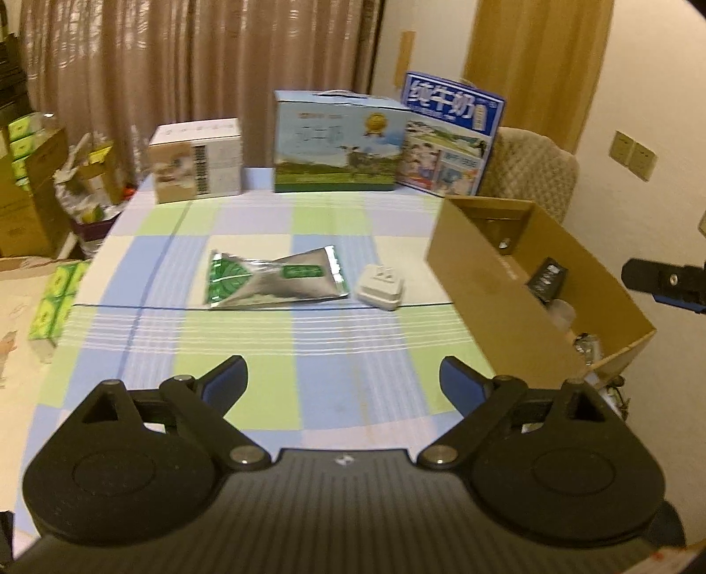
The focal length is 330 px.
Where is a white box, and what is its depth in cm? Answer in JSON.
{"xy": [196, 161], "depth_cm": 55.5}
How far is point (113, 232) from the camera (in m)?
0.500
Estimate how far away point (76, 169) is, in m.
0.772
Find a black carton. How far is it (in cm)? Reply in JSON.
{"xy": [547, 276], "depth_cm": 44.2}
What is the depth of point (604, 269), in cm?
40.0
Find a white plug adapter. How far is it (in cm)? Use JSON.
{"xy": [380, 288], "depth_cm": 45.6}
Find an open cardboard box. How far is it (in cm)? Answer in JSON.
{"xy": [507, 283], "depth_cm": 36.1}
